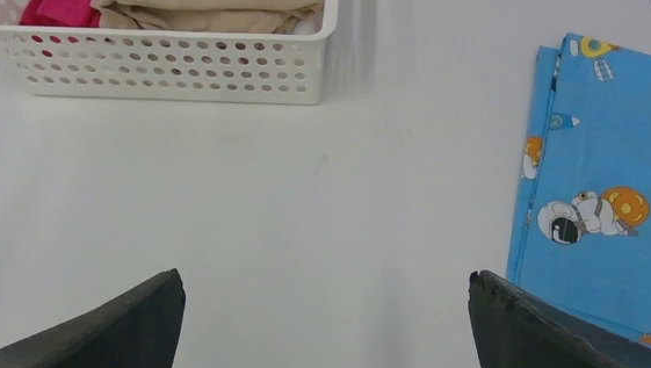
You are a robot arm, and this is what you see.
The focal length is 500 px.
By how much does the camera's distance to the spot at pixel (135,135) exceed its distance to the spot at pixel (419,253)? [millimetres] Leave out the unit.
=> 67
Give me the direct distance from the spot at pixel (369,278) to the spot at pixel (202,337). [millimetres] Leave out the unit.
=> 124
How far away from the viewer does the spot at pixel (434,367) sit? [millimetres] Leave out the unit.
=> 324
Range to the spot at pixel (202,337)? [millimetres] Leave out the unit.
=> 337
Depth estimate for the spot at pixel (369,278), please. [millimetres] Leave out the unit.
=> 360
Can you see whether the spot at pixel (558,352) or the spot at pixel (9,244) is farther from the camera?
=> spot at pixel (9,244)
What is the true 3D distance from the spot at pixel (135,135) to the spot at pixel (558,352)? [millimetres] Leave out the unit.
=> 412
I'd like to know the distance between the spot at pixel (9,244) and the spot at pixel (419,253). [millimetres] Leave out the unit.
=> 312
